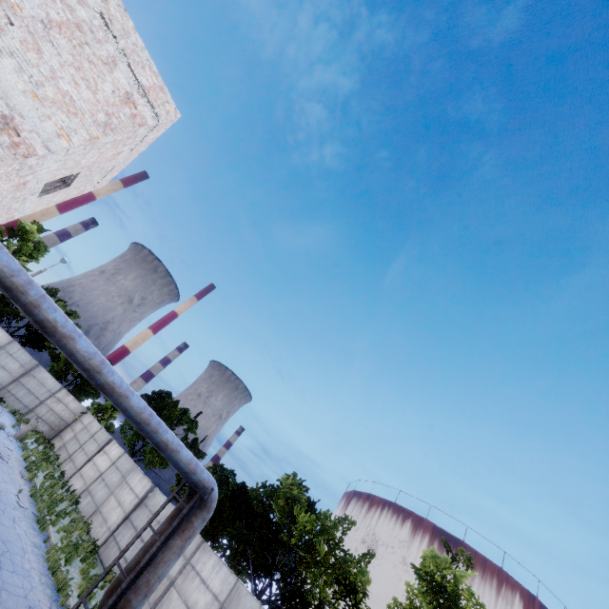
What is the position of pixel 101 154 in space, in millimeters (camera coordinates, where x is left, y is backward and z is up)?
(7532, -11289, 5556)

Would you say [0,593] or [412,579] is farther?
[412,579]

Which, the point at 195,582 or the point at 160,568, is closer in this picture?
the point at 160,568

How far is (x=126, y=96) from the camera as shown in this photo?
9.92 metres

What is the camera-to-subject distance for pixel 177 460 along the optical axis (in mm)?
9219

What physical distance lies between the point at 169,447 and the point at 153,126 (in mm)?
10822

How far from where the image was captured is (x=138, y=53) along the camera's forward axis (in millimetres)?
10164

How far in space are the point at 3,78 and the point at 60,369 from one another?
31322 mm

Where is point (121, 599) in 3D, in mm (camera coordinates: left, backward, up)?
(5386, -8953, -8687)

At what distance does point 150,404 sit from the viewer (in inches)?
1053

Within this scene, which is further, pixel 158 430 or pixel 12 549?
pixel 12 549

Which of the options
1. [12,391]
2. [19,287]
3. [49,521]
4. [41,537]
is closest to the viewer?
[19,287]

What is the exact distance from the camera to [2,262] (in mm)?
6391

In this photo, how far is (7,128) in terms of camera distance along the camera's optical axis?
795 cm

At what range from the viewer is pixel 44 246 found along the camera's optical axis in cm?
2975

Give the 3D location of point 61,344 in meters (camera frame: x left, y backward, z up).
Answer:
(5.75, -7.20, -0.96)

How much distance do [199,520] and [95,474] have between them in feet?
56.3

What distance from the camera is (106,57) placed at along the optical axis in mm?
9500

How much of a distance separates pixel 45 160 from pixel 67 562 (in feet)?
51.1

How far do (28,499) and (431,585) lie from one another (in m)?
20.1

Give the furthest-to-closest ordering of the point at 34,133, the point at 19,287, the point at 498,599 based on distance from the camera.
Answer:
the point at 498,599 → the point at 34,133 → the point at 19,287

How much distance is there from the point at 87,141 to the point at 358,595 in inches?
821

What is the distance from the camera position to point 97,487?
2034cm
